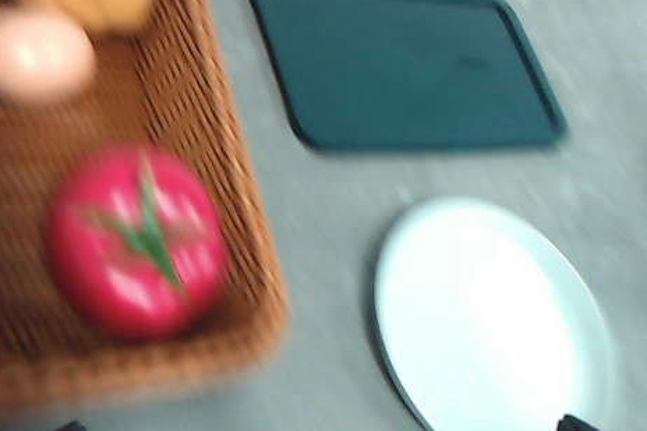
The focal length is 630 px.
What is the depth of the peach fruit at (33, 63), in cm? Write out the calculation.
Actual span ~ 5.0 cm
Opposite edges: (33, 6), (33, 106)
Span in pixels = 106 - 6 = 100 px
Distance from the camera = focal length * actual span / span in pixels = 630 * 5.0 / 100 = 31.5 cm
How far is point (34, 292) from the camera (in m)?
0.314
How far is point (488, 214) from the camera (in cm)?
46.2
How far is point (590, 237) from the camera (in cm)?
52.3
